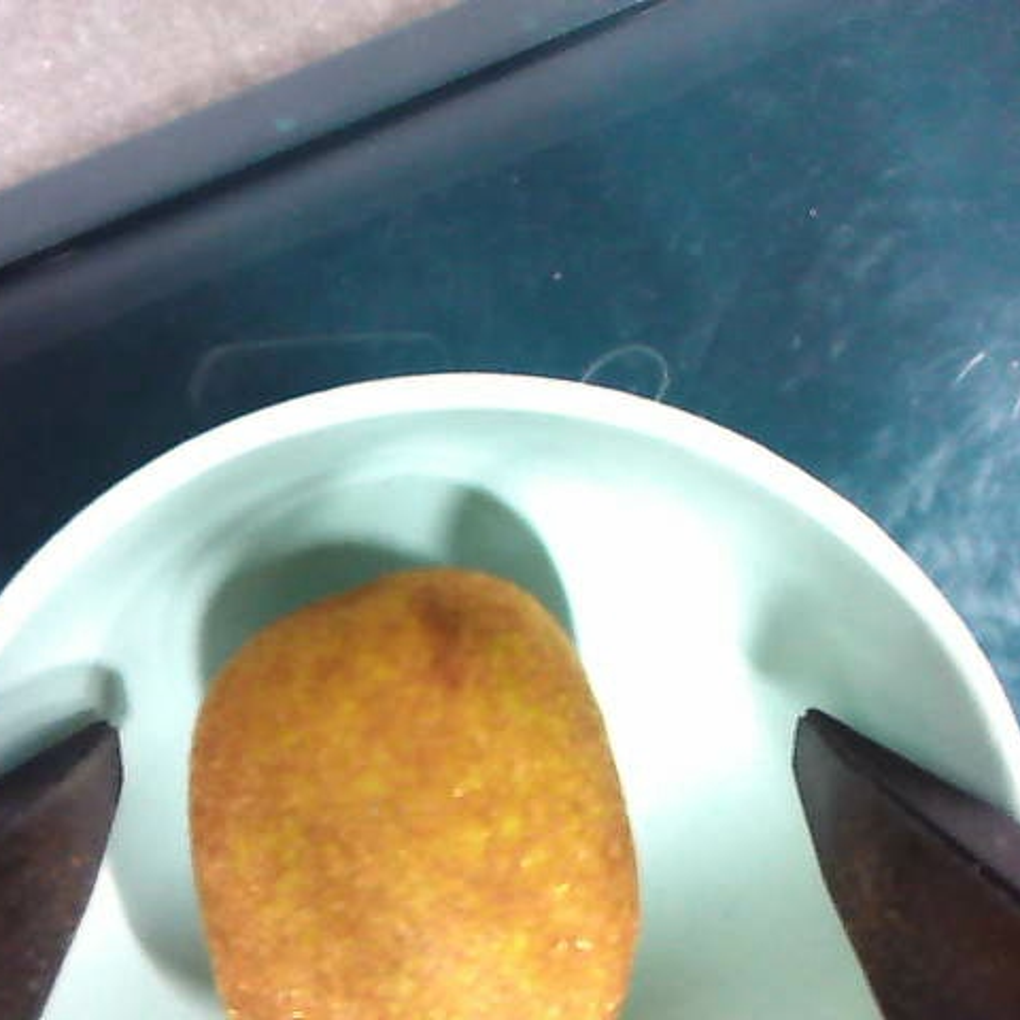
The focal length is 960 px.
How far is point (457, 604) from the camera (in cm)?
12.0
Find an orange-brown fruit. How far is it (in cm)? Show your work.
Position in the image: (415, 797)
Opposite edges: (190, 793), (621, 793)
Size in the image = 621 - 190 = 431 px
Actual size ≈ 5.3 cm
Depth = focal length · actual size / size in the image = 960 · 5.3 / 431 = 11.8 cm
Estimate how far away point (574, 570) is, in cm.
14.4
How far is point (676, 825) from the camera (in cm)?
14.5
